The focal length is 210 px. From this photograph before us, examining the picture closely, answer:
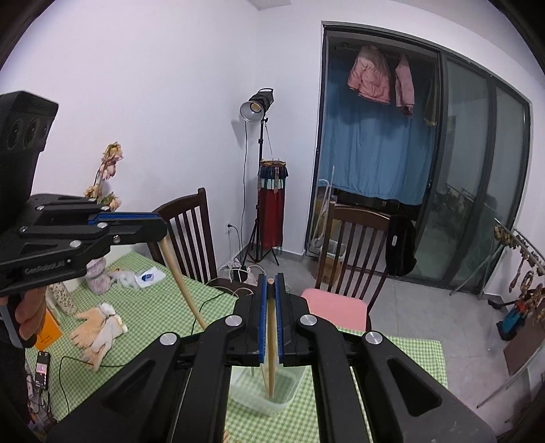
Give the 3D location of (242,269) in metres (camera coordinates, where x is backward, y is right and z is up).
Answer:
(-1.749, -0.235, -0.369)

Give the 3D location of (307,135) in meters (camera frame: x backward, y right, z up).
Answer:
(-1.589, 0.299, 0.742)

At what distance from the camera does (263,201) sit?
5.557ft

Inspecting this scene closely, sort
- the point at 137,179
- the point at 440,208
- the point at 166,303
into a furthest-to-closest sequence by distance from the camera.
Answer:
the point at 440,208
the point at 137,179
the point at 166,303

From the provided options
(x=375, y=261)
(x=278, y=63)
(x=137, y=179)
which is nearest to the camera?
(x=137, y=179)

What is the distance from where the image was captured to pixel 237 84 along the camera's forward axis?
1.36m

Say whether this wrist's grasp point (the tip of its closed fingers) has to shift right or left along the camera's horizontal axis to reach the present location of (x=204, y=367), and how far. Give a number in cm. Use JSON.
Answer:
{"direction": "left", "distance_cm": 2.2}

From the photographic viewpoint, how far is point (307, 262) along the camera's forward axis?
213.9 centimetres

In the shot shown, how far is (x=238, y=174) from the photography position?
1.73 meters

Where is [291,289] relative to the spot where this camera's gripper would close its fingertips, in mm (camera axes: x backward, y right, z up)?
(-1646, 179, -516)

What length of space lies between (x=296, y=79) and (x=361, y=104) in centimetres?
138.0

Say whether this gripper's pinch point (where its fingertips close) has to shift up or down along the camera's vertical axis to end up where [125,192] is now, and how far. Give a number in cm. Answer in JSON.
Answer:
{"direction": "up", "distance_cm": 19.2}

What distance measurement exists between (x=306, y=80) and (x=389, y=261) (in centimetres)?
146.4

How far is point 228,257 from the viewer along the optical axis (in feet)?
6.15

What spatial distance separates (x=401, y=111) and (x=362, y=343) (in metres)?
2.78

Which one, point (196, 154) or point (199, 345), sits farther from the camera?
point (196, 154)

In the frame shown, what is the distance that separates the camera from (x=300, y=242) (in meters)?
2.06

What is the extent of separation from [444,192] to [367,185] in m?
1.39

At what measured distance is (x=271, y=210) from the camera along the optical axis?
5.608 ft

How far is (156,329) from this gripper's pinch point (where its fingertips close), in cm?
59.7

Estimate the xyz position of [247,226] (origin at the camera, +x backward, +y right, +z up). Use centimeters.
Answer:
(-198.7, -21.4, -0.6)

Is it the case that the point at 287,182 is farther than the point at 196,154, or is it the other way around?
the point at 287,182

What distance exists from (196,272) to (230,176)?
84.1 centimetres

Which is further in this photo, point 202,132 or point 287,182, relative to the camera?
point 287,182

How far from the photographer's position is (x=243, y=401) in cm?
35.9

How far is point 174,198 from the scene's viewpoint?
1.12 metres

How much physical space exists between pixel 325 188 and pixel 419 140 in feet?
4.95
